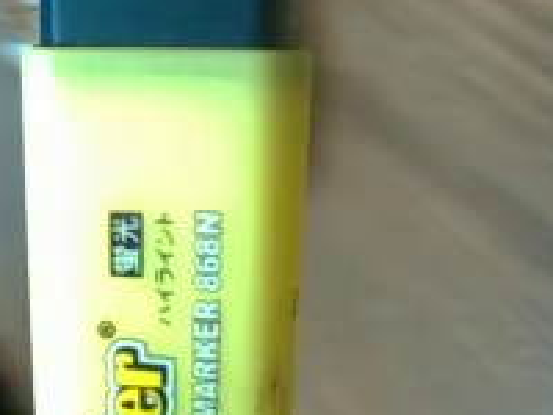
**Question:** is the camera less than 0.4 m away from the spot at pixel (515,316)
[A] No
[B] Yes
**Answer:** B

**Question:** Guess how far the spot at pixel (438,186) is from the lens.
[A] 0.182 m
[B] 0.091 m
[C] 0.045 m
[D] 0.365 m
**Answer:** A

